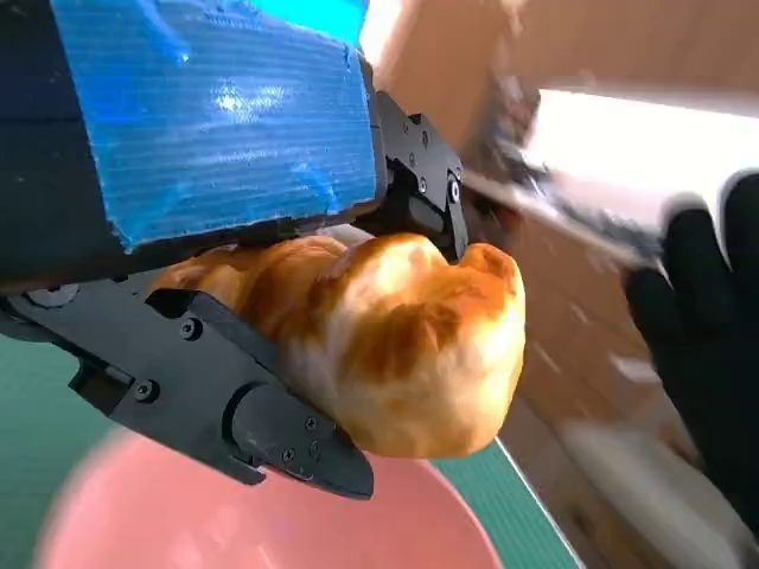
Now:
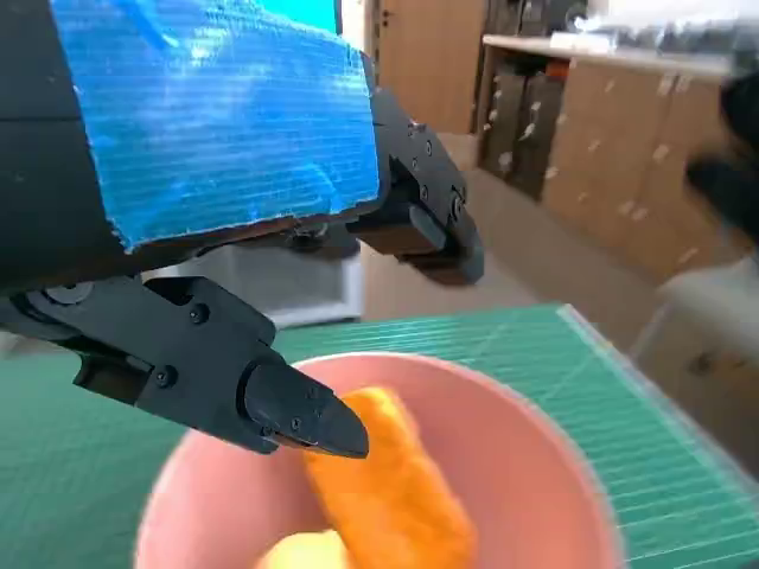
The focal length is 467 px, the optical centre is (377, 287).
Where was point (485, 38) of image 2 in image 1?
hidden
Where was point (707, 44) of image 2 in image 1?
[632, 238]
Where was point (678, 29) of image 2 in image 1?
[611, 218]
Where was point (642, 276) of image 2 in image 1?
[545, 422]
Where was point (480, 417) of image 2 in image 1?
[412, 499]
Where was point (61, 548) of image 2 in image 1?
out of view
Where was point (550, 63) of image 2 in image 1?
[503, 209]
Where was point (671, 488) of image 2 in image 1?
out of view
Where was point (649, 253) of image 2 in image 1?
[555, 401]
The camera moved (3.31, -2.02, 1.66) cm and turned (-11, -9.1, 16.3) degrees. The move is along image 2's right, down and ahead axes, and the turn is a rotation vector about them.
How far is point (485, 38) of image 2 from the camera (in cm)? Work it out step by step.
In image 1: hidden, so can't triangulate
Estimated depth ≈ 314.7 cm
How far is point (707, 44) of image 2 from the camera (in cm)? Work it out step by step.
In image 1: (632, 238)
Lens distortion: small
Without the rotation = (632, 238) rotated by (11, 9.1, -16.3) degrees = (714, 39)
Shift in x = 714 − 707 = 7 px, too small to triangulate
Estimated depth ≈ 172.4 cm
